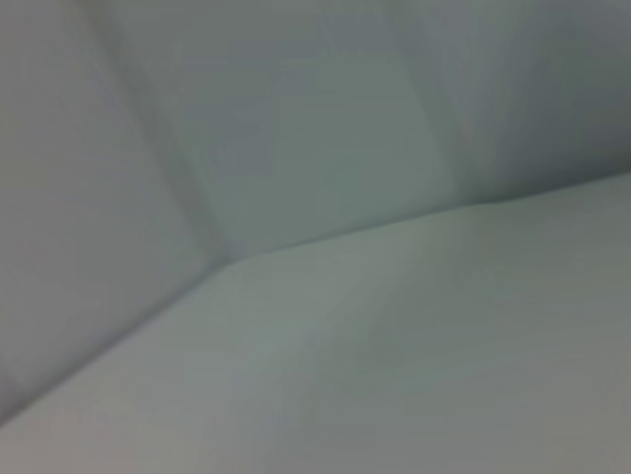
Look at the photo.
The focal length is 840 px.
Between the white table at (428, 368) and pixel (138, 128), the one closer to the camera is the white table at (428, 368).
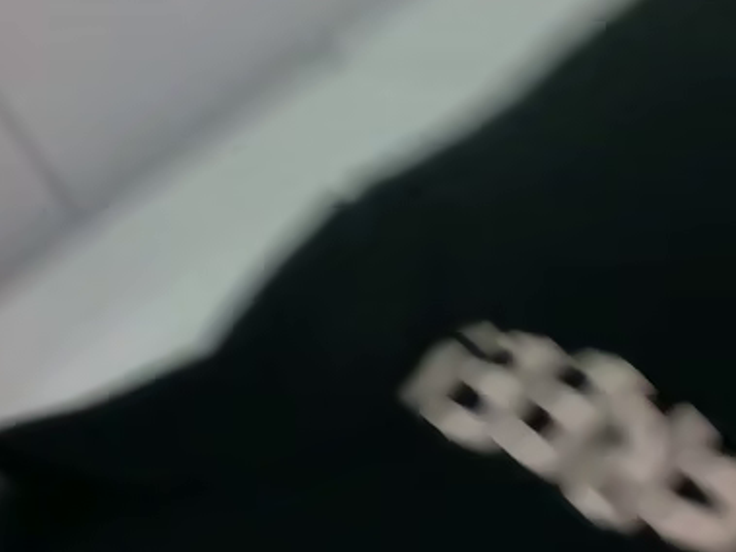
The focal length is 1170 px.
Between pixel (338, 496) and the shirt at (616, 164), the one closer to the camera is pixel (338, 496).
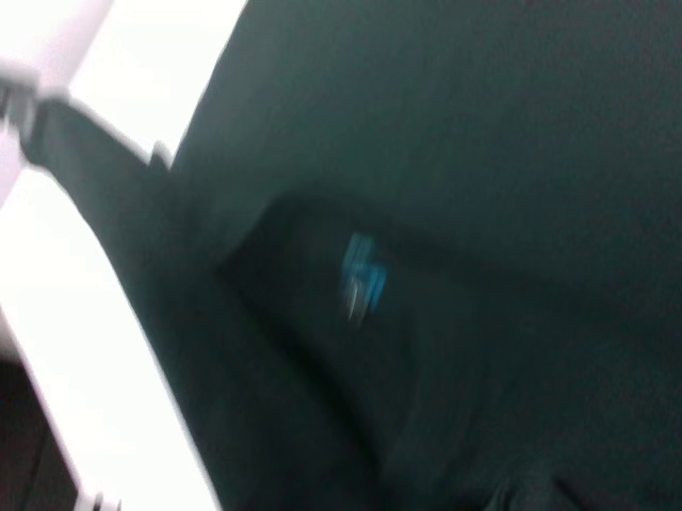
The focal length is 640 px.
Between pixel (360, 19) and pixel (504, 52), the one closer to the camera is pixel (504, 52).
